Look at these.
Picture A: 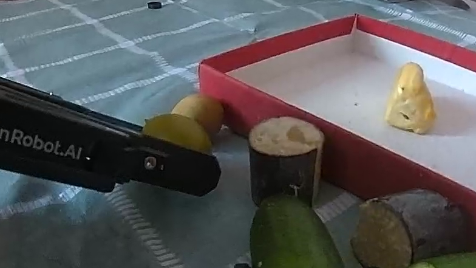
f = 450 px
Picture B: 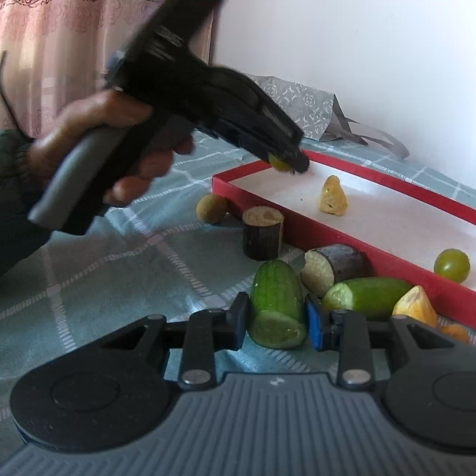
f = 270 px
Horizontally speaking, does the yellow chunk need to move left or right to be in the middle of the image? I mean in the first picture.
left

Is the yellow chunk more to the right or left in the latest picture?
right

